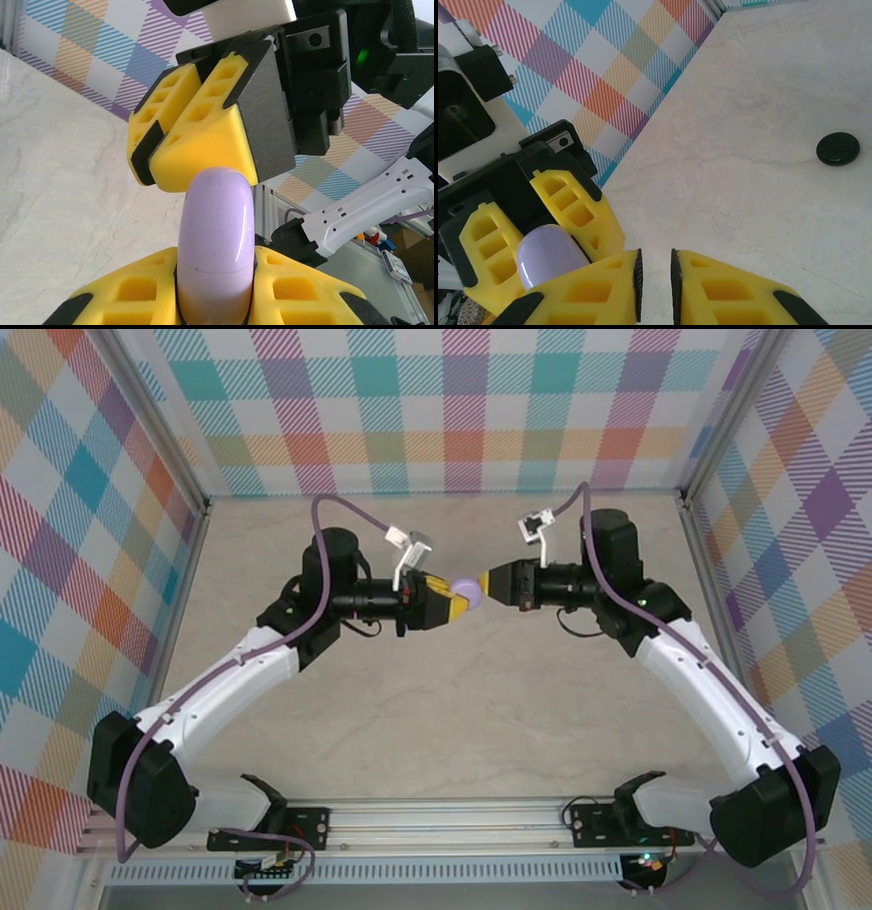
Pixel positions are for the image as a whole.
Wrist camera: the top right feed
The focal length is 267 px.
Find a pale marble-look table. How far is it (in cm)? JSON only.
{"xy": [764, 101], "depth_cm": 50.2}
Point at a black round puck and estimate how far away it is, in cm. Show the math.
Position in the image: (838, 148)
Endpoints: (837, 132), (837, 166)
Apparent span = 166 − 132 = 34 px
True span ≈ 4.8 cm
Distance from the camera = focal length × true span ÷ apparent span = 267 × 4.8 ÷ 34 = 37.7 cm
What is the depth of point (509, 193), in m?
0.14
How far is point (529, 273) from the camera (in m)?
0.10
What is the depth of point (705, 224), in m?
0.47
